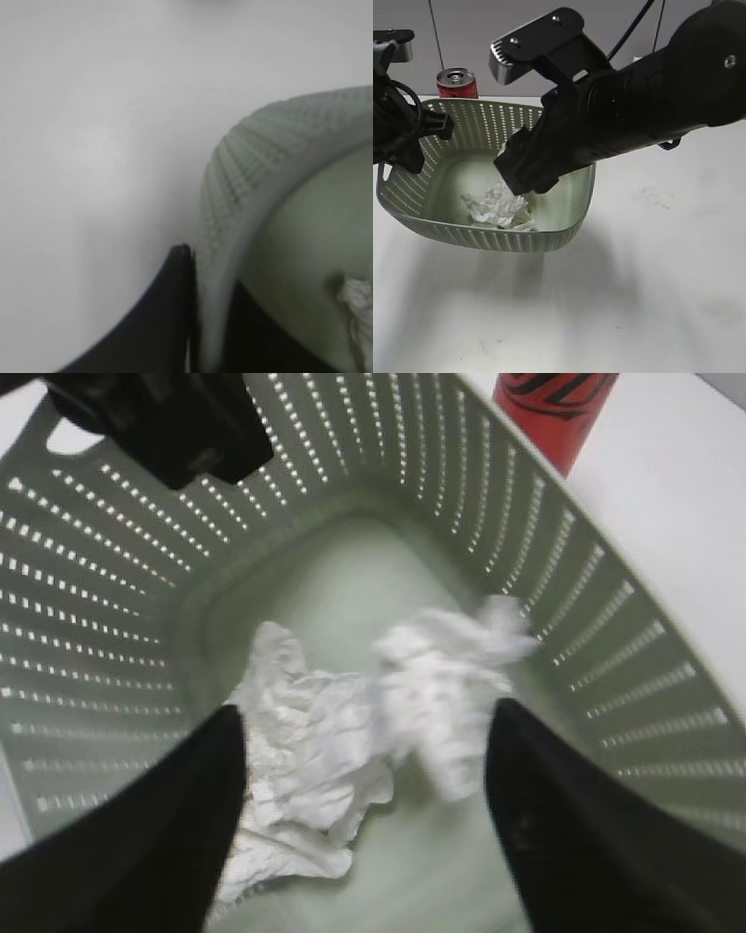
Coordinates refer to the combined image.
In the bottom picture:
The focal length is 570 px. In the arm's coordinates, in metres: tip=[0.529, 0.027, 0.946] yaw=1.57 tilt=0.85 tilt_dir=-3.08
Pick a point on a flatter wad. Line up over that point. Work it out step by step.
Flatter wad: at (292, 758)
Spot straight below the gripper: (389, 829)
Error right in the image ≈ -0.045 m
Error up in the image ≈ 0.032 m
Image right, in the arm's axes = (cos(yaw), sin(yaw)) = (cos(1.57), sin(1.57)) = (0.001, 1.000)
Image up, in the arm's axes = (-sin(yaw), cos(yaw)) = (-1.000, 0.001)
Move = error right × image right + error up × image up = -0.045 × (0.001, 1.000) + 0.032 × (-1.000, 0.001) = (-0.032, -0.045) m
Target = tip + move = (0.529, 0.027) + (-0.032, -0.045) = (0.497, -0.018) m
Length of the move = √((-0.032)² + (-0.045)²) = 0.055 m
Lined up to begin with (within 0.02 m)? 0.055 ≥ 0.02, so no
